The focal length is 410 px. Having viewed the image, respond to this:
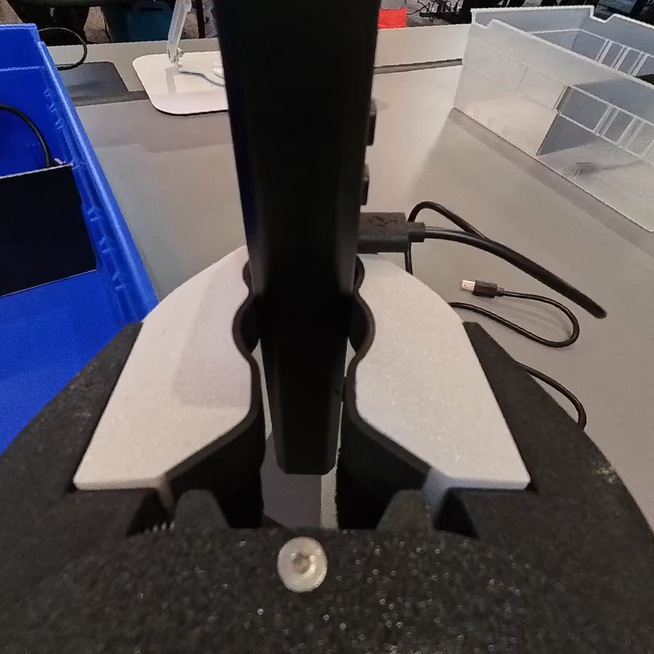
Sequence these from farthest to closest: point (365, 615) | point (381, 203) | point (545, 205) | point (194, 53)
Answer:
point (194, 53) → point (545, 205) → point (381, 203) → point (365, 615)

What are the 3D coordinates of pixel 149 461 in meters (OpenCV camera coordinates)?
(-0.028, 0.021, 0.066)

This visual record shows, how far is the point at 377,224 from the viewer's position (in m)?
0.118

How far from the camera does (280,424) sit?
0.422 feet

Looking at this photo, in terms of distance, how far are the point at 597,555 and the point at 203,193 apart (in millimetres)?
327

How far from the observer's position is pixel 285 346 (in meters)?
0.104

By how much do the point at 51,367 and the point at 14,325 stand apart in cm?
3.9

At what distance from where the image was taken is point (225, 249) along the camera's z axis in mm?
285

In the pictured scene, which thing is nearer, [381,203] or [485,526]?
[485,526]

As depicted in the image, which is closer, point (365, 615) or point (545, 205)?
point (365, 615)

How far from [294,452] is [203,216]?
225 millimetres

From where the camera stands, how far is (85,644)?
46 mm

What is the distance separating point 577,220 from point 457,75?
0.337 meters

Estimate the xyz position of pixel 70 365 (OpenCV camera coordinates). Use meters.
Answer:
(-0.137, 0.019, 0.213)

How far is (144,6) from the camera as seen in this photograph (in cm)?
169.9

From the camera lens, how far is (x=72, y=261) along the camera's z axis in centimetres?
23.9

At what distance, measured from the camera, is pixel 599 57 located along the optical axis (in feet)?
1.637
